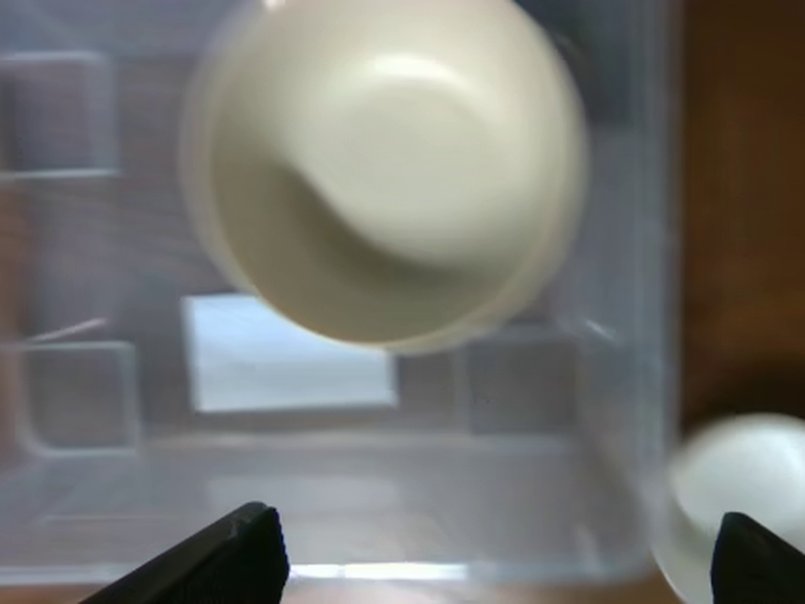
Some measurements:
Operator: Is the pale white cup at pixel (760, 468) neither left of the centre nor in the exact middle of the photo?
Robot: yes
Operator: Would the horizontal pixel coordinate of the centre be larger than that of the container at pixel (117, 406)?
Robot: yes
